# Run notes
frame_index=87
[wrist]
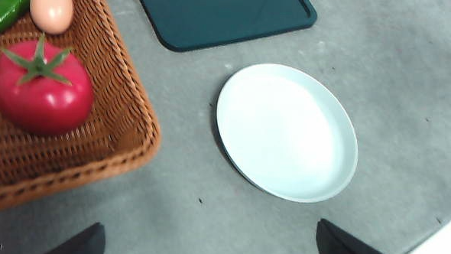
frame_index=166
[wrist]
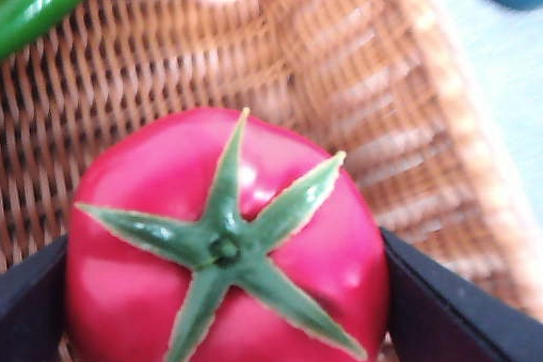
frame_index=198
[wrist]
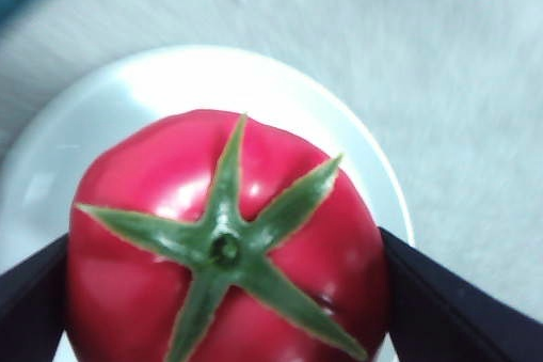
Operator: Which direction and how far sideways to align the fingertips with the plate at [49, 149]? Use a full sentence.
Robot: In the left-right direction, the plate at [49, 149] is displaced from the claw by 8.1 cm to the left.
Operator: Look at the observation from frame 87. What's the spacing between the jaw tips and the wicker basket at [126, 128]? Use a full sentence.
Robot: The gap from the gripper tips to the wicker basket at [126, 128] is around 23.5 cm.
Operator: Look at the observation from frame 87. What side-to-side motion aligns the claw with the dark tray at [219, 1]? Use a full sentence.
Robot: The left/right displacement of the dark tray at [219, 1] relative to the tool tip is 0.9 cm to the right.
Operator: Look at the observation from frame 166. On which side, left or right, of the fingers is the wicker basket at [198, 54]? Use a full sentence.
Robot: To bring the tool in line with the wicker basket at [198, 54], nudge it left.
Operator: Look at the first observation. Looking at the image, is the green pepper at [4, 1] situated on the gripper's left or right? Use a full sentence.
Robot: Compared with the jaws, the green pepper at [4, 1] is off to the left.
